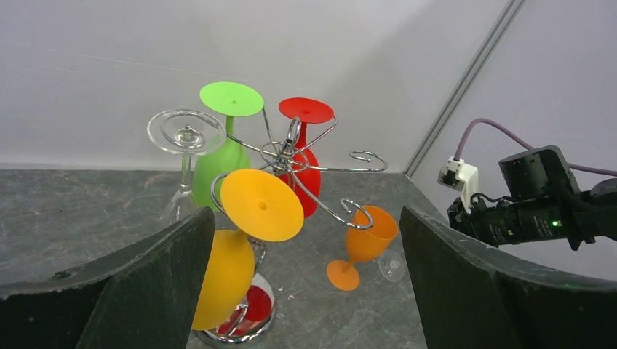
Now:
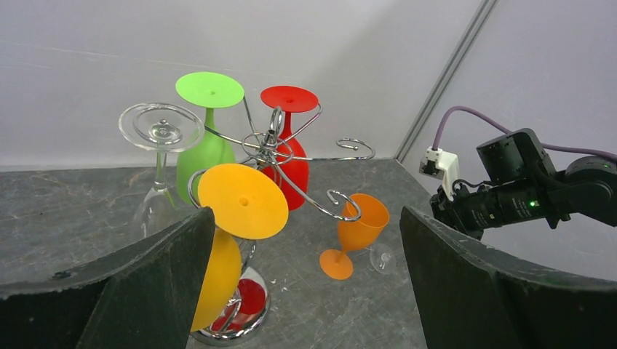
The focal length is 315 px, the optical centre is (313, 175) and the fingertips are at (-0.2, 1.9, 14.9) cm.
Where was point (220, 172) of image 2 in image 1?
[241, 176]
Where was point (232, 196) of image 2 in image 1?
[252, 200]
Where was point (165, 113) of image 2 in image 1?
[190, 119]
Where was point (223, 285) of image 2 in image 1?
[235, 287]
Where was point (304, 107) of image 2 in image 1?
[320, 118]
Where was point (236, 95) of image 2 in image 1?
[256, 105]
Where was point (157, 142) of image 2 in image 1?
[182, 146]
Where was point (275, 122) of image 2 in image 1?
[293, 132]
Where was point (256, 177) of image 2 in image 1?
[274, 182]
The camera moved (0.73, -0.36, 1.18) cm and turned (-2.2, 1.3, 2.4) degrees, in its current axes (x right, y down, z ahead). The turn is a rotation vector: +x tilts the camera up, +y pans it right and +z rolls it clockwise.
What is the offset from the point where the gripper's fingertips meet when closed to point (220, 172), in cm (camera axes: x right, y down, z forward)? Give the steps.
In image 1: (241, 176)
Lens distortion: small
Corrected for the turn = (241, 176) rotated by (2.2, -1.3, -2.4) degrees = (233, 167)
Shift in x = 233 - 220 = 13 px
Pixels from centre = 233 - 313 = -80 px
Depth = (focal length * move right - pixels from centre * move ahead) / shift = (315 * 0.73 - (-80) * 1.18) / 13 = (229.95 - (-94.4)) / 13 = 324.35 / 13 = 25.0 cm
Right of the camera = (x - centre x) * depth / focal length = (220 - 313) * 25.0 / 315 = -7.4 cm
Down from the camera = (y - centre y) * depth / focal length = (172 - 175) * 25.0 / 315 = -0.2 cm
Offset = (right, down, depth) - fingertips = (-7.4, -0.2, 25.0) - (-0.2, 1.9, 14.9) = (-7.2, -2.1, 10.1) cm
Would the fingertips close on that exact spot? no
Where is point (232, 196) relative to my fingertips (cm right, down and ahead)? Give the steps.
In image 1: (252, 200)
Lens distortion: small, but there's too little parallax to triangulate reliably
Estimated depth: about 24.8 cm
Right of the camera = (x - centre x) * depth / focal length = (232 - 313) * 24.8 / 315 = -6.4 cm
Down from the camera = (y - centre y) * depth / focal length = (196 - 175) * 24.8 / 315 = 1.7 cm
Offset = (right, down, depth) - fingertips = (-6.4, 1.7, 24.8) - (-0.2, 1.9, 14.9) = (-6.2, -0.2, 9.9) cm
Would the fingertips close on that exact spot? no
